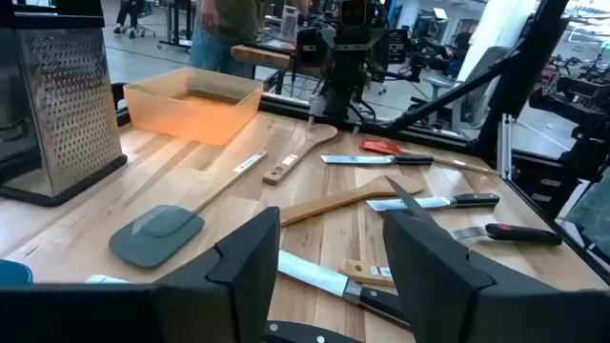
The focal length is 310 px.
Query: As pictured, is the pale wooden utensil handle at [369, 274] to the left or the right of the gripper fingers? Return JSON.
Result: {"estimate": "right"}
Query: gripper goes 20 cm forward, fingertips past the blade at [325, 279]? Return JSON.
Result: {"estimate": true}
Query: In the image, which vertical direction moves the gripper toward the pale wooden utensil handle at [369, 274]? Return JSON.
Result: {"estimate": "down"}
